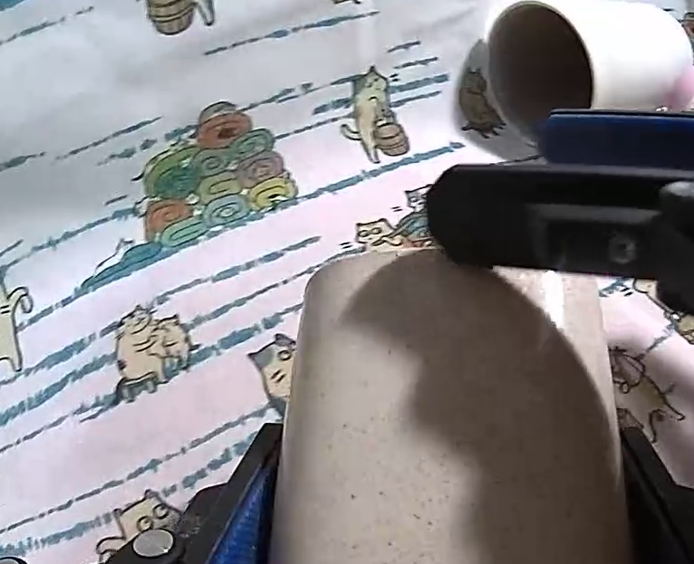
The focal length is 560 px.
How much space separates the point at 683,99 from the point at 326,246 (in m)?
0.213

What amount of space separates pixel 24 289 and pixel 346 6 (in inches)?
7.49

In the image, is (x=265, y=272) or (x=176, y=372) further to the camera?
(x=265, y=272)

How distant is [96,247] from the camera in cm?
23.2

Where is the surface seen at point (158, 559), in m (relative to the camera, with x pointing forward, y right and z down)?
(0.075, -0.031, 0.042)

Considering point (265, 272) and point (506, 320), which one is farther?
point (265, 272)

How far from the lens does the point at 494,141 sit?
29.3 cm

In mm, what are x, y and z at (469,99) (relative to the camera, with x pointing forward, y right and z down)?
(302, 68, -106)

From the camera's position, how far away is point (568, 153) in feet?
0.479

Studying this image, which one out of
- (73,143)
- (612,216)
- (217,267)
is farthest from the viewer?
(217,267)

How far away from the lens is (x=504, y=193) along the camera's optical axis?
9.1 centimetres

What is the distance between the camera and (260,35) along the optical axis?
0.218m

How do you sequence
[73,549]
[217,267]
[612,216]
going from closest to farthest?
[612,216]
[73,549]
[217,267]

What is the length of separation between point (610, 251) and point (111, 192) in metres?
0.208

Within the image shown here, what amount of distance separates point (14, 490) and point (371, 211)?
187 mm

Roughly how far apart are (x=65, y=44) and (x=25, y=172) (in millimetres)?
52

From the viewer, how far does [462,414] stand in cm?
8.5

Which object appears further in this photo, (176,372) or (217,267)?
(217,267)

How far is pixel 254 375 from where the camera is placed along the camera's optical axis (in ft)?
0.623

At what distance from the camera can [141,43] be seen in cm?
19.0

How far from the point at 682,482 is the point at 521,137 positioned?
21.3 cm

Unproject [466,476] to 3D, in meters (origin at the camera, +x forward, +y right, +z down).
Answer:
(0.079, 0.017, 0.030)

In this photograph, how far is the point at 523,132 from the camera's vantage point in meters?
0.298
